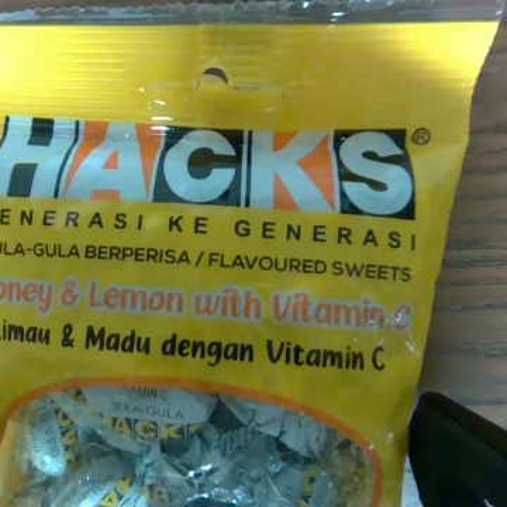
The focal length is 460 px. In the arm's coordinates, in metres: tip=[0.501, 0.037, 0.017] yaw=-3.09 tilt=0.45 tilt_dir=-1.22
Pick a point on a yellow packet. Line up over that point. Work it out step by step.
Yellow packet: pixel (209, 148)
Spot straight below the gripper: (190, 416)
Offset right in the picture: about 0.003 m
Offset up in the picture: about 0.055 m
Picture right, in the arm's axes = (cos(yaw), sin(yaw)) = (cos(-3.09), sin(-3.09)) = (-0.999, -0.052)
Picture up, in the arm's axes = (-sin(yaw), cos(yaw)) = (0.052, -0.999)
Move = offset right * picture right + offset up * picture up = 0.003 * (-0.999, -0.052) + 0.055 * (0.052, -0.999) = (0.000, -0.055) m
New position = tip + move = (0.501, 0.037) + (0.000, -0.055) = (0.501, -0.018) m
Length of the move = sqrt(0.000^2 + (-0.055)^2) = 0.055 m
Lined up already (within 0.02 m)? 0.055 >= 0.02, so no
